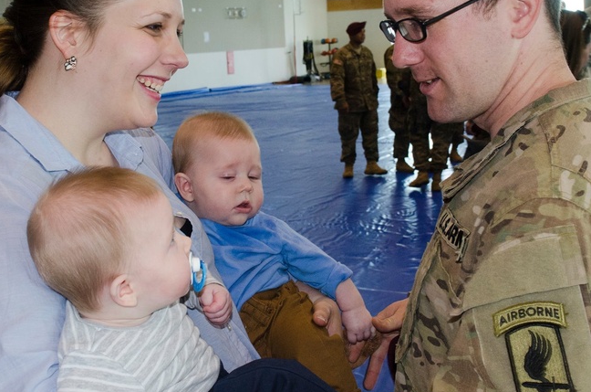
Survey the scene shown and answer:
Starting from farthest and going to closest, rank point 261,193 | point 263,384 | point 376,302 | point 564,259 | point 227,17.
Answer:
point 227,17, point 376,302, point 261,193, point 263,384, point 564,259

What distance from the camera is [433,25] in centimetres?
141

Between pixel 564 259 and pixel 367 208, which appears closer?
pixel 564 259

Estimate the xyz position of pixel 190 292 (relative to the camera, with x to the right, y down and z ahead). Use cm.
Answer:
(-24, 22, 159)

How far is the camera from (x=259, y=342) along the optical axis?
7.11ft

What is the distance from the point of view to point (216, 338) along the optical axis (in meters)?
1.61

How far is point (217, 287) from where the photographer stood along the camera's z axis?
5.22 ft

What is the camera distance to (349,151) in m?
8.68

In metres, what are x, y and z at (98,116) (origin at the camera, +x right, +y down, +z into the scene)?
(-0.44, -0.18, 1.56)

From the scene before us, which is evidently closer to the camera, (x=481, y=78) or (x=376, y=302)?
(x=481, y=78)

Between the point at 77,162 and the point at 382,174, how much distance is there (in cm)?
734

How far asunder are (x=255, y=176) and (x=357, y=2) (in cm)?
2362

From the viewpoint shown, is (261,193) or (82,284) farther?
(261,193)

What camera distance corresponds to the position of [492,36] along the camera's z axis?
4.56 feet

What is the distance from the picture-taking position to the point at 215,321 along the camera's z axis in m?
1.59

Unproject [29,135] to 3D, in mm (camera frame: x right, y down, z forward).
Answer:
(-540, -122, 1425)

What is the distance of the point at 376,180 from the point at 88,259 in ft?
23.8

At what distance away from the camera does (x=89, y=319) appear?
1.30 metres

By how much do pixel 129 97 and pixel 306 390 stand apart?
29.4 inches

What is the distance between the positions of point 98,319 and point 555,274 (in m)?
0.80

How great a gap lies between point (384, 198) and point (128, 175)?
6.20 m

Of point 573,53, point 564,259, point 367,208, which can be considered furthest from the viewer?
point 367,208

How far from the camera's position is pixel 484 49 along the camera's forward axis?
1397mm
